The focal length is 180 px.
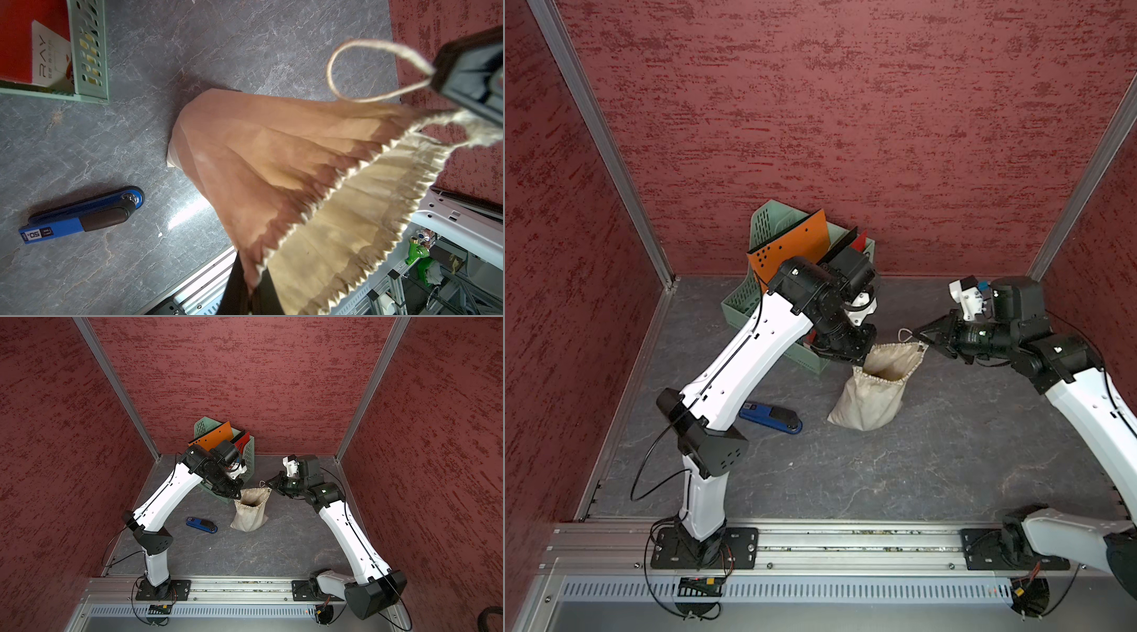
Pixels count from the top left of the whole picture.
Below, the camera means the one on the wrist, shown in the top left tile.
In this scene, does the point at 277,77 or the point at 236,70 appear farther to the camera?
the point at 277,77

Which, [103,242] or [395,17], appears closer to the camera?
[103,242]

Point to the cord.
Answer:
(328, 68)

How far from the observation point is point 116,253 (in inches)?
12.99

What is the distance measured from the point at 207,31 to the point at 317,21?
0.789 feet

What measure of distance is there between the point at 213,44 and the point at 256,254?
0.342m

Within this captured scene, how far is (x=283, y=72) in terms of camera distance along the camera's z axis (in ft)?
1.231

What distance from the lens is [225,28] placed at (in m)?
0.320

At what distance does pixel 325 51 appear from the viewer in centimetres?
40.1

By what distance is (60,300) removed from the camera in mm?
313

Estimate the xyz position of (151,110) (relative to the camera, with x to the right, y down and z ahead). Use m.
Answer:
(-0.170, -0.074, 0.305)

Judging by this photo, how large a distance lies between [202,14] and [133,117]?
0.201 metres

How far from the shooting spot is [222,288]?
425 mm

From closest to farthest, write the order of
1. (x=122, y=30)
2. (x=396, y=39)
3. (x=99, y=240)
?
(x=122, y=30) < (x=99, y=240) < (x=396, y=39)

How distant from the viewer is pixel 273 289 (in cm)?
6.7

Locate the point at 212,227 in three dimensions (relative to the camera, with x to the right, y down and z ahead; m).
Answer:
(-0.081, 0.145, 0.388)

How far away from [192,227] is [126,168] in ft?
0.540

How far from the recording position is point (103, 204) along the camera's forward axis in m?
0.287
